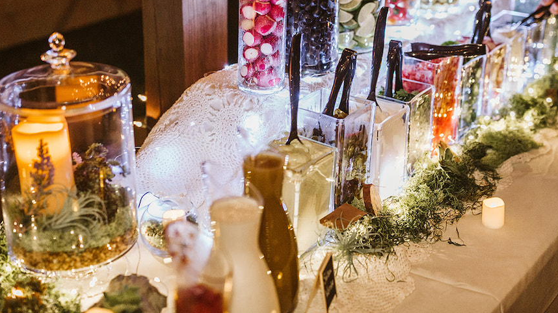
- Where along the depth axis is the glass dome lid, counting from the camera (feet)? Round it. Return JSON.
- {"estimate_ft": 4}
- Depth reading at the black serving tong @ x=294, y=85 (feet)? Round it. Return JSON.
- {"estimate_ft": 4}
- Please give distance of the black serving tong @ x=294, y=85 from the glass dome lid @ x=59, y=85. [feet] Round it. Return JSON.
- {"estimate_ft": 1}
